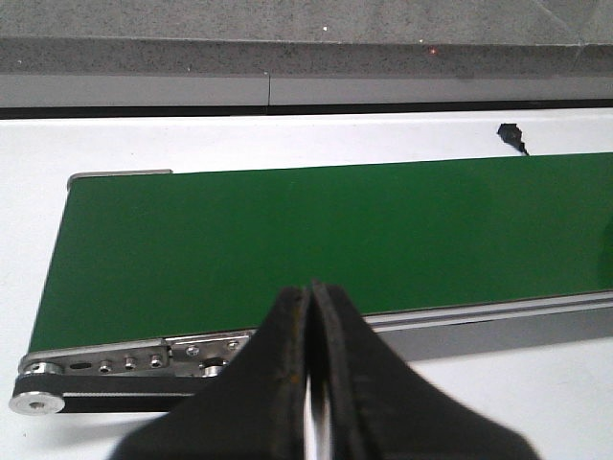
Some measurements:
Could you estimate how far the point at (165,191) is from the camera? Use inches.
Around 14.7 in
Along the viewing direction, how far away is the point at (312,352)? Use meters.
Around 0.104 m
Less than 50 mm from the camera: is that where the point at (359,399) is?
No
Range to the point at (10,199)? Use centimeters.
Around 44.3 cm
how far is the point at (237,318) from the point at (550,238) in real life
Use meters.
Around 0.250 m
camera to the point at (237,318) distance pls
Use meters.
Around 0.298 m
